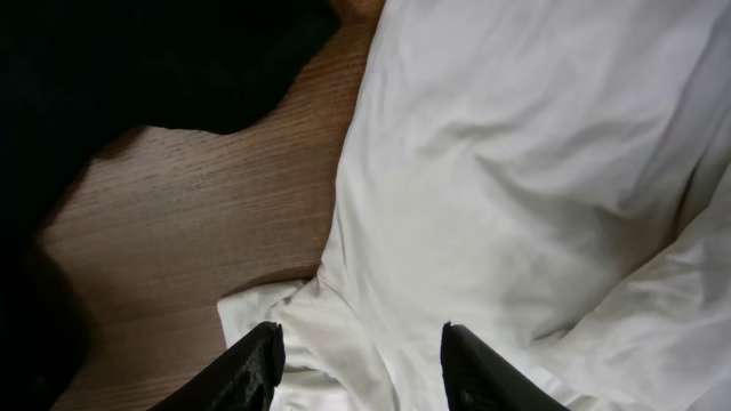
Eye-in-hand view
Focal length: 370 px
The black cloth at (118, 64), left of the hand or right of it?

left

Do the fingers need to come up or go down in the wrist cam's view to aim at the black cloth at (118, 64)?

up

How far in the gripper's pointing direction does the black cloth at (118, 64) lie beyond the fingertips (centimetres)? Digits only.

14.4

